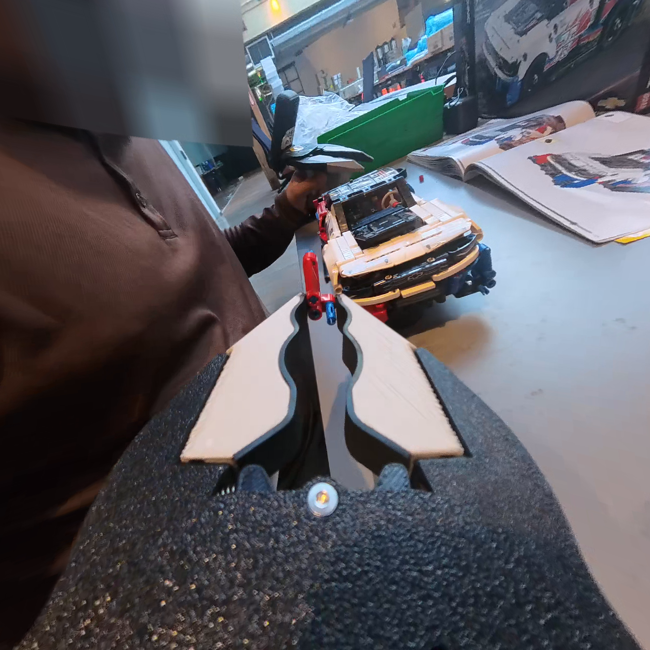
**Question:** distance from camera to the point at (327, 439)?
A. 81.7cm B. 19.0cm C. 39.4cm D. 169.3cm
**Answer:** B.

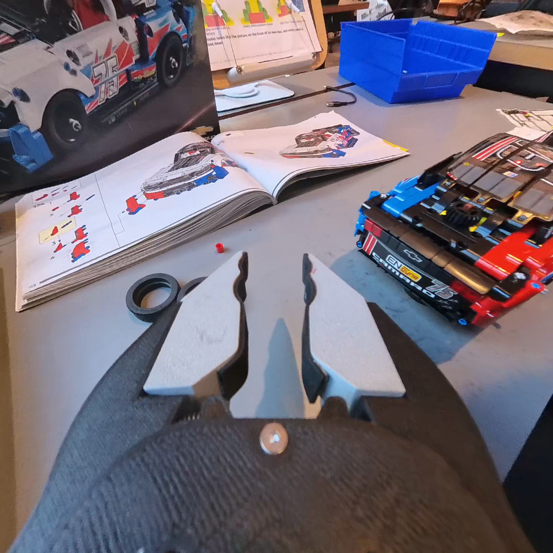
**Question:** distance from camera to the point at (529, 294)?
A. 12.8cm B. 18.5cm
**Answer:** A.

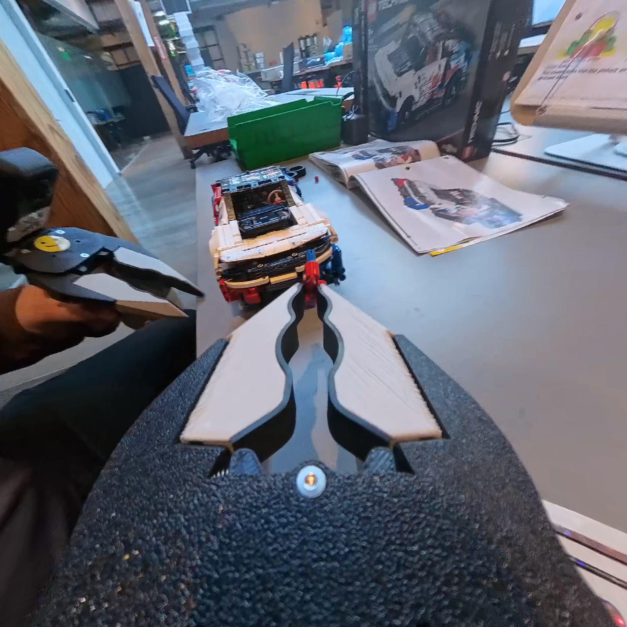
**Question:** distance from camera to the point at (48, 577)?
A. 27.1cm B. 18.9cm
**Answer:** B.

